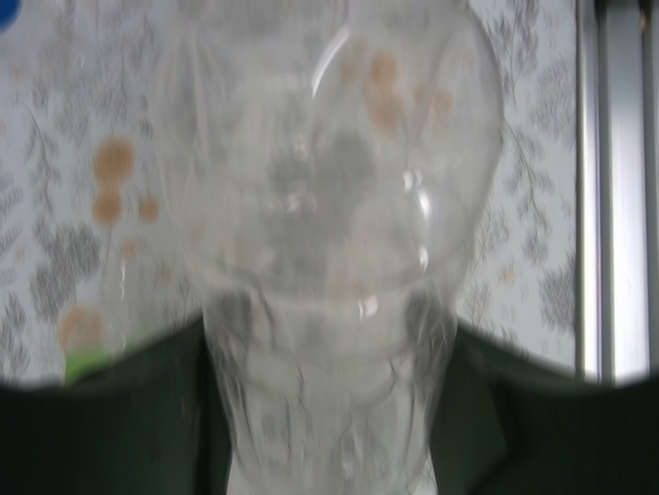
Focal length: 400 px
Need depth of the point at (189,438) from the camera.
9.1 cm
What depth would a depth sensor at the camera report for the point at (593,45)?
29.8 cm
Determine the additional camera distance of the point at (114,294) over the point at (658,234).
5.8 cm
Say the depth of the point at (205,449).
10.1 cm
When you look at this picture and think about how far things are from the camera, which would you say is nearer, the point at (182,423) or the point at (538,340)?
the point at (182,423)
